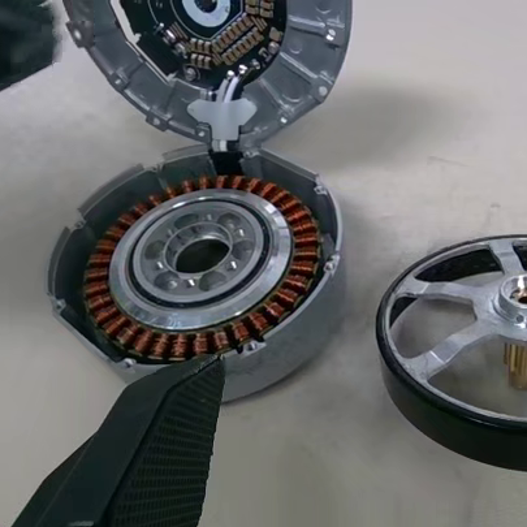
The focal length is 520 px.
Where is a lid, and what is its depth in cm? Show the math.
Location: (220, 72)
Edge pixels: (104, 74), (337, 74)
Size in the image = 337 - 104 = 233 px
Real size ≈ 8.0 cm
Depth = focal length × real size / size in the image = 520 × 8.0 / 233 = 17.9 cm
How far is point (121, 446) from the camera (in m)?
0.065
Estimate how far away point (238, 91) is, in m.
0.173
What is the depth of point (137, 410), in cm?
7.2
